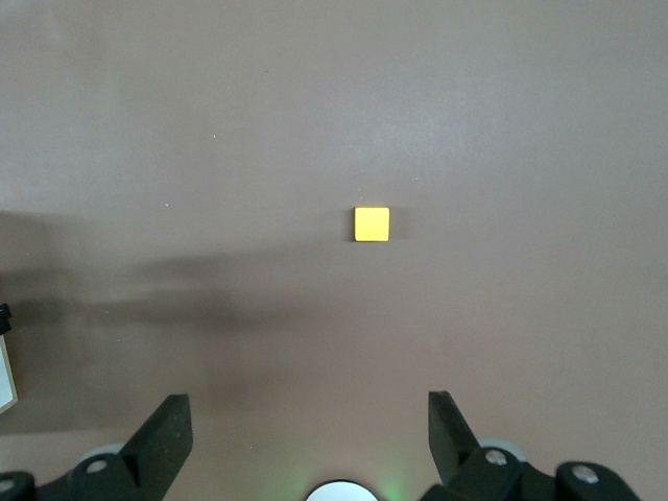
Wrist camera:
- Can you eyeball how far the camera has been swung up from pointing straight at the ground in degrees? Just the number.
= 10
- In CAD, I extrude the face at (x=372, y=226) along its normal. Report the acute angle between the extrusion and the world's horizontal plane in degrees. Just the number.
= 86
